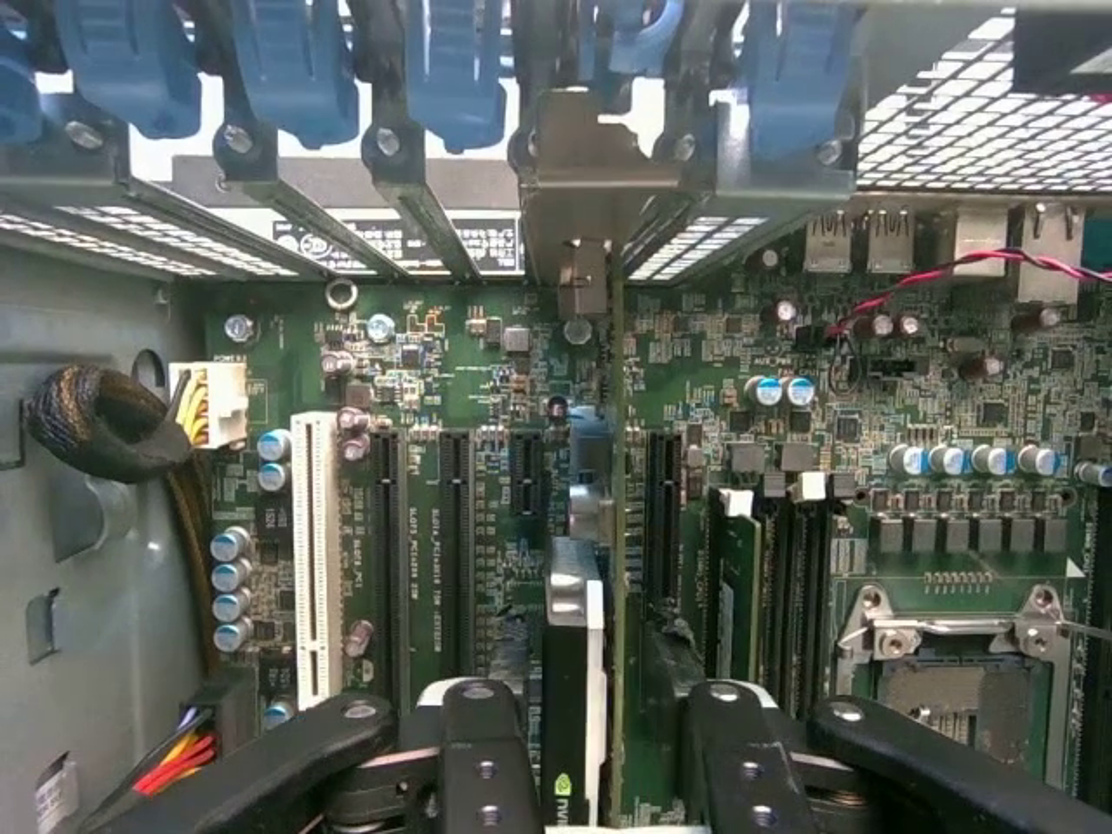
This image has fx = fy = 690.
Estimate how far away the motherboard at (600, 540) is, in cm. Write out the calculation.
True size ~ 27.2 cm
Endpoints: (213, 572), (1095, 500)
Size in the image = sqrt((1095 - 213)**2 + (572 - 500)**2) = 885 px
Distance = focal length * true size / size in the image = 690 * 27.2 / 885 = 21.2 cm
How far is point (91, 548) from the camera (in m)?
0.159
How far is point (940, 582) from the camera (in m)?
0.214
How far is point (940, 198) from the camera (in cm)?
17.2
